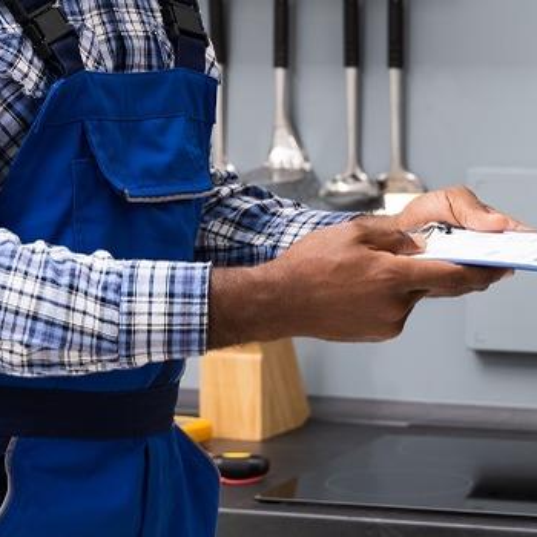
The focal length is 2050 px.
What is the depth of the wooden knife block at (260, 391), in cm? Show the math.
Opposite edges: (197, 396), (308, 396)
Physical size ≈ 13.2 cm
Size in pixels = 308 − 197 = 111 px
Depth = focal length × physical size ÷ size in pixels = 2050 × 13.2 ÷ 111 = 243.8 cm
